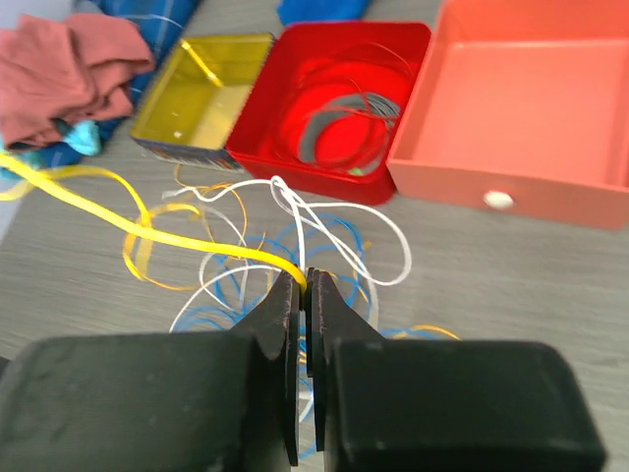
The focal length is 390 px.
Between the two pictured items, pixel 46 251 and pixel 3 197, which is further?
pixel 3 197

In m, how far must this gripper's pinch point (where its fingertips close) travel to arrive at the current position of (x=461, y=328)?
0.219

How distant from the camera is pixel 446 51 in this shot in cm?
41.5

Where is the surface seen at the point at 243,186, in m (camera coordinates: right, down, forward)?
(-0.088, -0.060, 0.467)

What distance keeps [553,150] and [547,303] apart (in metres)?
0.139

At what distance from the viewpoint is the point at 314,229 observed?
0.406 meters

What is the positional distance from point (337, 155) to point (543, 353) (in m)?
0.408

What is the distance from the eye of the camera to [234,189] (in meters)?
0.469

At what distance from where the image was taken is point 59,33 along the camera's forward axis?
0.540 meters

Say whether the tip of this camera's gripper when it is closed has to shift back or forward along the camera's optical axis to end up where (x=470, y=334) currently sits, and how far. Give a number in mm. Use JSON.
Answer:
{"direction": "forward", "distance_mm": 167}

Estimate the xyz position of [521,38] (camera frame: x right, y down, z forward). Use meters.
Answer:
(0.211, -0.202, 0.391)

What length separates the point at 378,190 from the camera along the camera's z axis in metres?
0.365

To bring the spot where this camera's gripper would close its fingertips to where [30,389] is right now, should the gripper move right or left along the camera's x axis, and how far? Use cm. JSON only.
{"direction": "left", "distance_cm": 2.1}

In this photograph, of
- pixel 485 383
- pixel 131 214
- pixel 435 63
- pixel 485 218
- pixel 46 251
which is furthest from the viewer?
pixel 46 251

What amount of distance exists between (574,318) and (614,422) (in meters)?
0.321

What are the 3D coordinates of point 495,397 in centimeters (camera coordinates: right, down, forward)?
(1.5, 1.3, 3.1)

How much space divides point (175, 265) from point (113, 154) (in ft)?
0.820

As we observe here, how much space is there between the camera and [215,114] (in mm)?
529

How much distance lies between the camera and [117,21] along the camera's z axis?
592 millimetres

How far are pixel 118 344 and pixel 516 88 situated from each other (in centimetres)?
43.7

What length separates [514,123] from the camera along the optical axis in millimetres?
367

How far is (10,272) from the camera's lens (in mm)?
574

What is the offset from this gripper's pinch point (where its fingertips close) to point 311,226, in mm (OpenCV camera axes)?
(-2, -27, 260)

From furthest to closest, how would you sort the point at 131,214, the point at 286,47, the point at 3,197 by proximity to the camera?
1. the point at 3,197
2. the point at 131,214
3. the point at 286,47

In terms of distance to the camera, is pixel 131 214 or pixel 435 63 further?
pixel 131 214

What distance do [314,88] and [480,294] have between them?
0.312 metres

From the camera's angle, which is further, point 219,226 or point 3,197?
point 3,197
